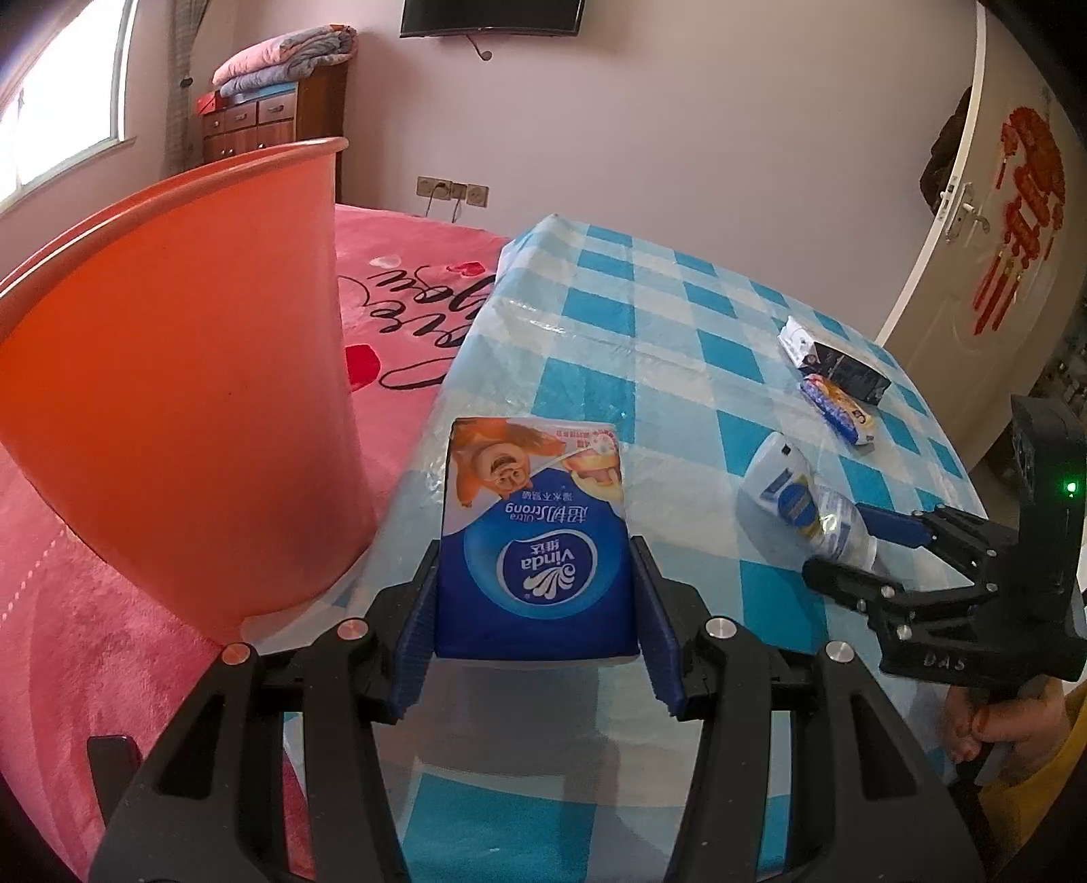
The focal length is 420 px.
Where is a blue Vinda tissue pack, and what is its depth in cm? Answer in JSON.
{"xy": [535, 537], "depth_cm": 10.9}
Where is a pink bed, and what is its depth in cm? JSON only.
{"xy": [422, 272], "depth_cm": 54.7}
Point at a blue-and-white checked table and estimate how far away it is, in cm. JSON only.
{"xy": [680, 327], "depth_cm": 32.3}
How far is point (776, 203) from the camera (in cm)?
109.0
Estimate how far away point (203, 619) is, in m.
0.147
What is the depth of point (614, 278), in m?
0.361
